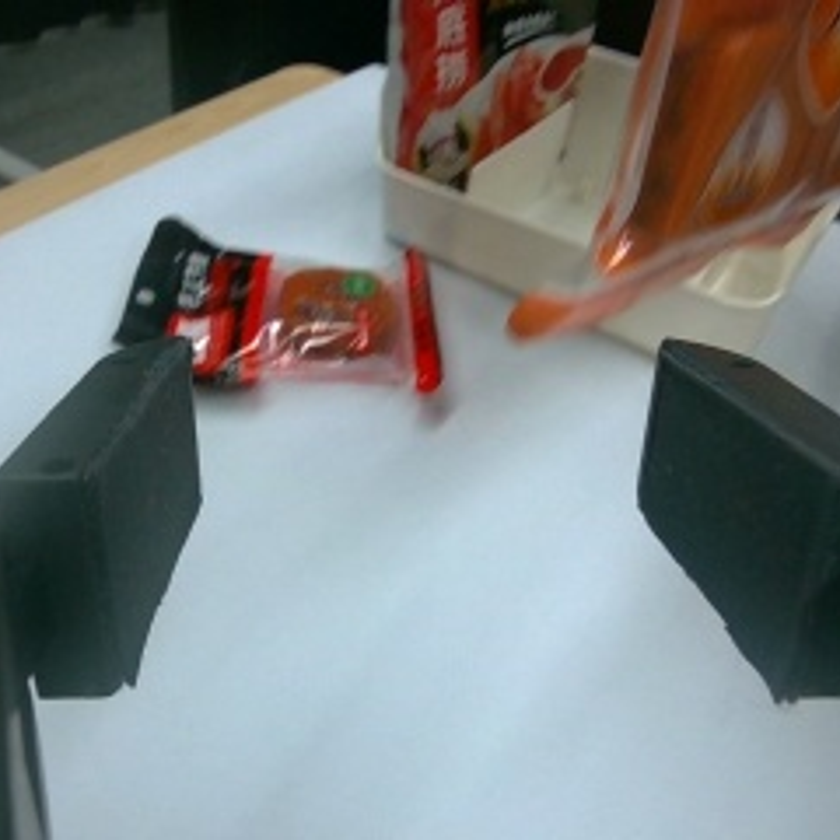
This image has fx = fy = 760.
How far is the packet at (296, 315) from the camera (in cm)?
37.1
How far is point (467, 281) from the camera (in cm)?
43.3
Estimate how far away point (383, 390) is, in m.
0.365
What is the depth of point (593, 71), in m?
0.453
